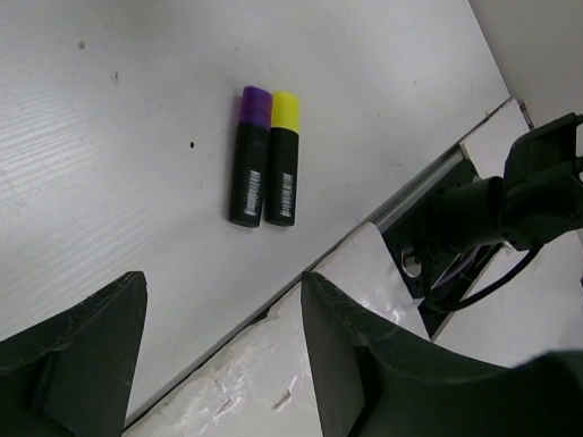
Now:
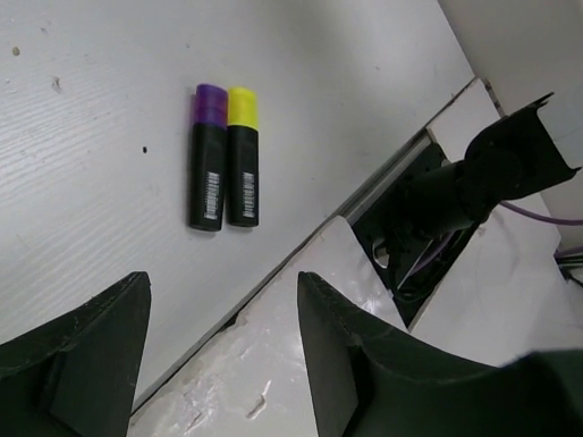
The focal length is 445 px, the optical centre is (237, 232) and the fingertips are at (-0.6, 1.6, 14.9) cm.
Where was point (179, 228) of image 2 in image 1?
[219, 222]
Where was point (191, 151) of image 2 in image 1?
[235, 149]
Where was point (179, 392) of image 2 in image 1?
[211, 377]
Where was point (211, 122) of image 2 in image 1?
[256, 122]
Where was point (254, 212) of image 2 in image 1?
[291, 212]
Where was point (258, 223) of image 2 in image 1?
[293, 222]
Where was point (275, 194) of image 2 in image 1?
[311, 196]
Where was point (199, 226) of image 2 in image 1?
[238, 221]
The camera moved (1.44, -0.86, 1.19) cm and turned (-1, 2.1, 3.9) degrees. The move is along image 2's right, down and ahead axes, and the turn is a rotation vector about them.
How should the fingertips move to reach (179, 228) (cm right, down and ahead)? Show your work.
In image 1: (219, 222)
Lens distortion: small
Without the rotation = (219, 222) rotated by (1, -2.1, -3.9) degrees = (202, 216)
Disparity in x = 202 - 179 = 23 px
Pixels from centre = 202 - 237 = -35 px
Depth = (focal length * move right - pixels from centre * move ahead) / disparity = (445 * 1.44 - (-35) * 1.19) / 23 = (640.8 - (-41.65)) / 23 = 682.45 / 23 = 29.7 cm
Right of the camera = (x - centre x) * depth / focal length = (179 - 237) * 29.7 / 445 = -3.9 cm
Down from the camera = (y - centre y) * depth / focal length = (228 - 232) * 29.7 / 445 = -0.3 cm
Offset = (right, down, depth) - fingertips = (-3.9, -0.3, 29.7) - (-0.6, 1.6, 14.9) = (-3.3, -1.9, 14.8) cm
Between the fingers? no
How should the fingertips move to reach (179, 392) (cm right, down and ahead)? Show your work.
In image 1: (211, 377)
Lens distortion: small
Without the rotation = (211, 377) rotated by (1, -2.1, -3.9) degrees = (204, 371)
Disparity in x = 204 - 179 = 25 px
Pixels from centre = 204 - 237 = -33 px
Depth = (focal length * move right - pixels from centre * move ahead) / disparity = (445 * 1.44 - (-33) * 1.19) / 25 = (640.8 - (-39.27)) / 25 = 680.07 / 25 = 27.2 cm
Right of the camera = (x - centre x) * depth / focal length = (179 - 237) * 27.2 / 445 = -3.5 cm
Down from the camera = (y - centre y) * depth / focal length = (392 - 232) * 27.2 / 445 = 9.8 cm
Offset = (right, down, depth) - fingertips = (-3.5, 9.8, 27.2) - (-0.6, 1.6, 14.9) = (-2.9, 8.2, 12.3) cm
Between the fingers? no
